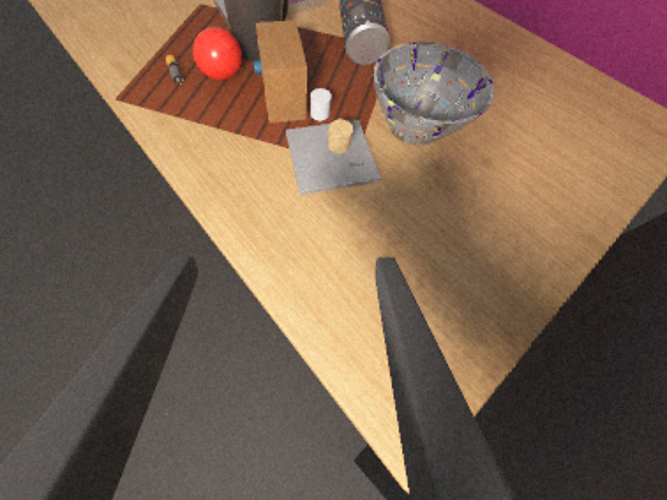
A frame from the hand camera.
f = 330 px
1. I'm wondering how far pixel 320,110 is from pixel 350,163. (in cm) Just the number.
8.9
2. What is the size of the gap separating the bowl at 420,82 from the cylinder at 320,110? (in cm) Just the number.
6.0
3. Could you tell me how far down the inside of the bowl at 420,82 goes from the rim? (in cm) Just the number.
7.4
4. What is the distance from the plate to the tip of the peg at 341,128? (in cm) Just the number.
2.9
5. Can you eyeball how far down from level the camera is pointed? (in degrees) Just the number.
66
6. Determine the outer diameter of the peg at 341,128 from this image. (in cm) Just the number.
3.0
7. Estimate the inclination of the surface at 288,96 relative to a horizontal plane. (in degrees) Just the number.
90
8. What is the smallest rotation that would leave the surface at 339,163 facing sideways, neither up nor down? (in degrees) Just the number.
90
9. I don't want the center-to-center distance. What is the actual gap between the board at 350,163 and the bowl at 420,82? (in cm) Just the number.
3.2
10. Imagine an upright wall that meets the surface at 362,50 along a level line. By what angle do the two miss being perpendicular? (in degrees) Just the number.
90
